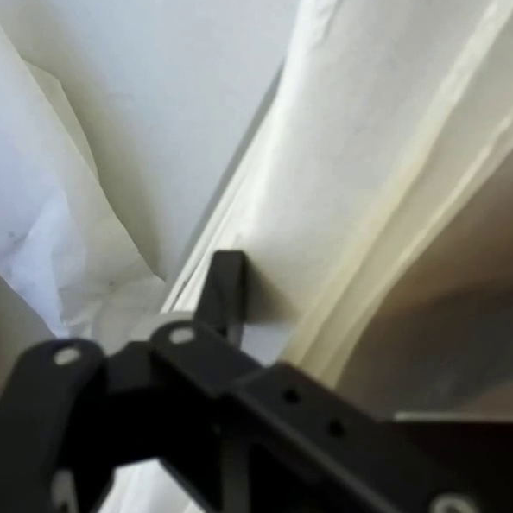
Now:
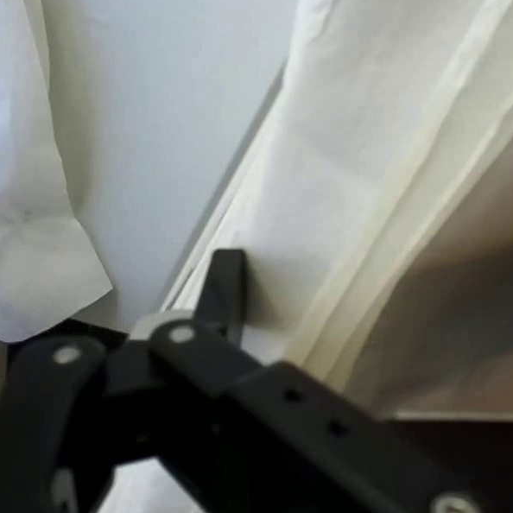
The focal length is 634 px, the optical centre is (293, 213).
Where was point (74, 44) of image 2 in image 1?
[105, 121]
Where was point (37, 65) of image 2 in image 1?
[77, 152]
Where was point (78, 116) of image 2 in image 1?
[129, 184]
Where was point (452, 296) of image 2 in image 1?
[458, 279]
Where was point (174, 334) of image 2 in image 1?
on the gripper
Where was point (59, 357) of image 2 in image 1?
on the gripper
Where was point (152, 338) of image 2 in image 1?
on the gripper
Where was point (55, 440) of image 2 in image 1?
on the gripper
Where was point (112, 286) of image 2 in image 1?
hidden
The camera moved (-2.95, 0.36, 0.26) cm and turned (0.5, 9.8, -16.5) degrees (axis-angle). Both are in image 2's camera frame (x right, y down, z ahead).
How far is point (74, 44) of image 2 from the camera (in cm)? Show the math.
Same point in image 1: (105, 121)
Lens distortion: small
Without the rotation = (105, 121) rotated by (-0.5, -9.8, 16.5) degrees = (18, 52)
Parallax in x = 18 − 74 = -56 px
Pixels from centre = 18 − 293 = -275 px
Depth = (focal length × move right − pixels from centre × move ahead) / parallax = (634 × (-2.95) − (-275) × 0.26) / (-56) = (-1870.3 − (-71.5)) / (-56) = -1798.8 / (-56) = 32.1 cm
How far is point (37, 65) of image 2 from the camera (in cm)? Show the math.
Same point in image 1: (77, 152)
Lens distortion: small
Without the rotation = (77, 152) rotated by (-0.5, -9.8, 16.5) degrees = (-23, 74)
Parallax in x = -23 − 37 = -60 px
Pixels from centre = -23 − 293 = -316 px
Depth = (focal length × move right − pixels from centre × move ahead) / parallax = (634 × (-2.95) − (-316) × 0.26) / (-60) = (-1870.3 − (-82.16)) / (-60) = -1788.14 / (-60) = 29.8 cm
